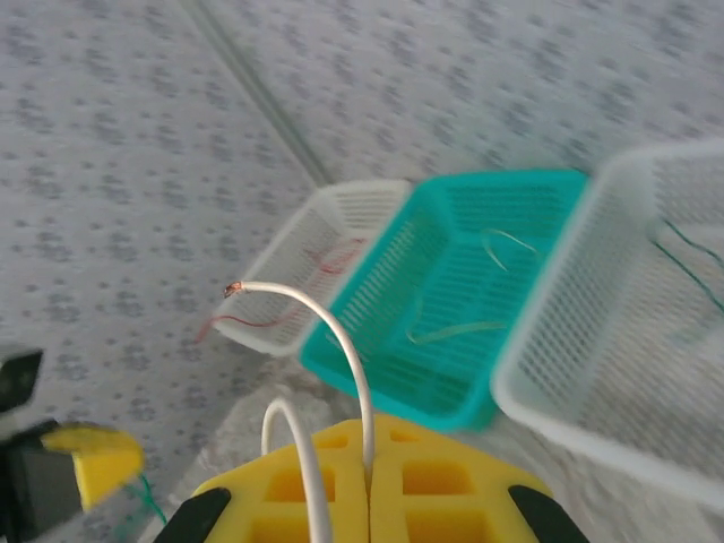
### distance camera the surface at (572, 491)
40.2 centimetres.

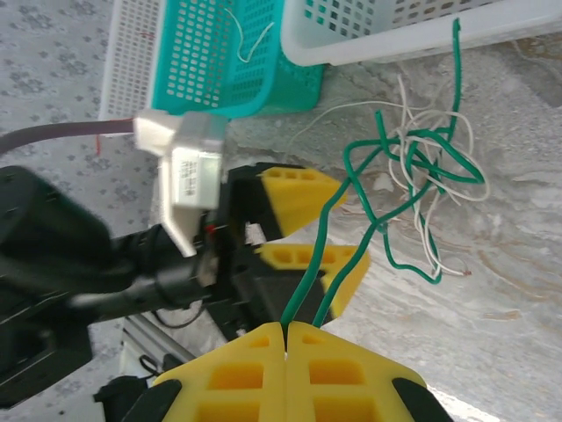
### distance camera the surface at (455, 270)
28.1 centimetres.

